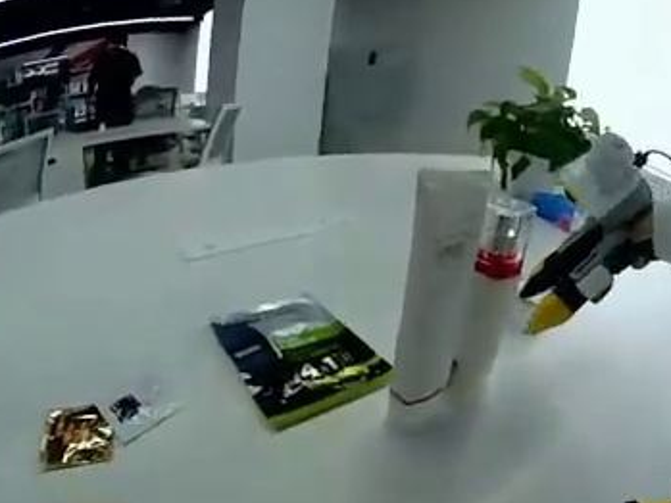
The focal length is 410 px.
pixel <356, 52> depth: 358.8 cm
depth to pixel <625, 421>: 27.7 cm
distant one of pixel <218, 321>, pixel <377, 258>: pixel <377, 258>
